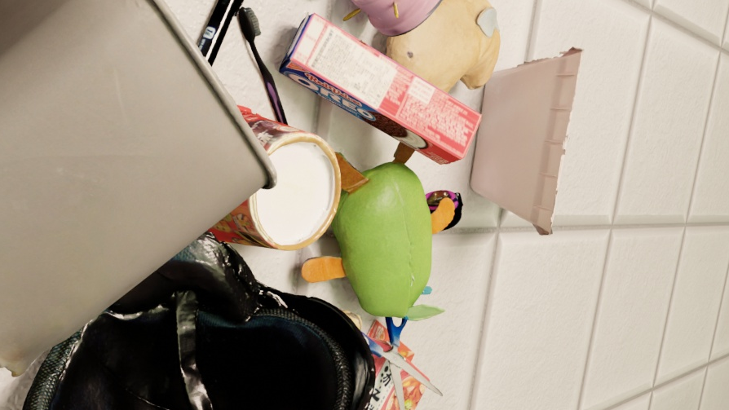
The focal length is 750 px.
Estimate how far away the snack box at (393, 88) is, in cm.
76.5
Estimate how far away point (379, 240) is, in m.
0.81
